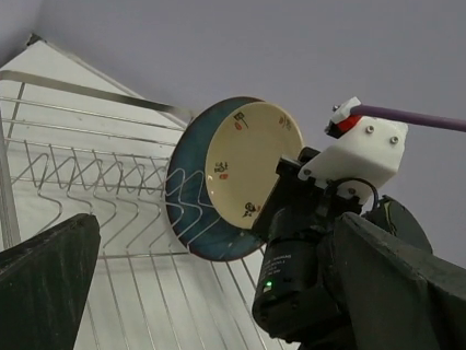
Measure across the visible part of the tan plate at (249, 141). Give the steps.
Physical span ≈ 14.4 cm
Edge pixels: (214, 207), (280, 107)
Span in the image = √((280 - 214)² + (207 - 107)²) = 120 px
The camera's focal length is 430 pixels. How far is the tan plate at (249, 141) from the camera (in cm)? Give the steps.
Distance = focal length × physical span / span in the image = 430 × 14.4 / 120 = 51.6 cm
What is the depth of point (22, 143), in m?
0.546
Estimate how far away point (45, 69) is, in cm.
68.0
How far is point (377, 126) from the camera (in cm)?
31.3
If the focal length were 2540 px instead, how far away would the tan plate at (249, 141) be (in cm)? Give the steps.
Distance = focal length × physical span / span in the image = 2540 × 14.4 / 120 = 304.8 cm
